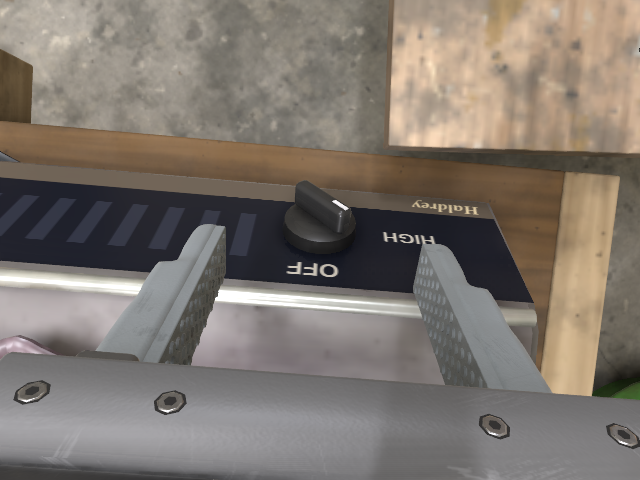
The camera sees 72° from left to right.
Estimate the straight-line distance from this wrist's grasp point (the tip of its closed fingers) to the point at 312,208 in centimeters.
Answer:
6.9

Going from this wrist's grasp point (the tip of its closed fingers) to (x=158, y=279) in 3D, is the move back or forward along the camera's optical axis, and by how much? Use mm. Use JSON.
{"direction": "back", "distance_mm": 43}

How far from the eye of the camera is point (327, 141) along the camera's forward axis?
483 millimetres

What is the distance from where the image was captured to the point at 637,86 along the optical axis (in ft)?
0.779

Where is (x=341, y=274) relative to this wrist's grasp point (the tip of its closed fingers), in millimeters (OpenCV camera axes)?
(10, 10, 51)

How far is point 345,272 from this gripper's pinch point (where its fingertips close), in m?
0.054

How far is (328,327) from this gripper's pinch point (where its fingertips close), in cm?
5.0

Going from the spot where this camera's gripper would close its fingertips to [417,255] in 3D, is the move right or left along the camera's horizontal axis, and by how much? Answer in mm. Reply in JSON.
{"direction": "right", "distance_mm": 50}

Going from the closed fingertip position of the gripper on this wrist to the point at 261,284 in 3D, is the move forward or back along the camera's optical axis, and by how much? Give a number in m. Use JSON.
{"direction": "forward", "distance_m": 0.042}

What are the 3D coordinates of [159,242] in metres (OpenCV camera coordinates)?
(-0.080, 0.001, 0.222)

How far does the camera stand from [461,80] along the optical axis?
235 mm

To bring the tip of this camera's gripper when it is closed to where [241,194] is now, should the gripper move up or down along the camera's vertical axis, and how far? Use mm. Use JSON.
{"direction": "up", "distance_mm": 34}

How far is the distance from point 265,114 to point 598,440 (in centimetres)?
45.4

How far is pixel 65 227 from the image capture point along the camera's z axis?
225 millimetres

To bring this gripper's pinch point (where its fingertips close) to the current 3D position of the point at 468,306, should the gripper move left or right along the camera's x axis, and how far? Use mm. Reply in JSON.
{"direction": "right", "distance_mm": 40}

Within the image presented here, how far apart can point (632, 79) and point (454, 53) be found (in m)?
0.097

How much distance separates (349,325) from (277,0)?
0.403 meters

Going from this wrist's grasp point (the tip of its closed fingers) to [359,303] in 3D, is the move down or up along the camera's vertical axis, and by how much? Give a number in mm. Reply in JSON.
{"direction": "down", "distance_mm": 22}

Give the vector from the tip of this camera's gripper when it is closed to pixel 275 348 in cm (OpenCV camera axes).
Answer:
(-2.1, 4.2, 3.7)

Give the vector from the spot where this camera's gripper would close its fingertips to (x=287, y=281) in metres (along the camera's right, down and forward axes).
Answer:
(-0.016, 0.013, 0.044)
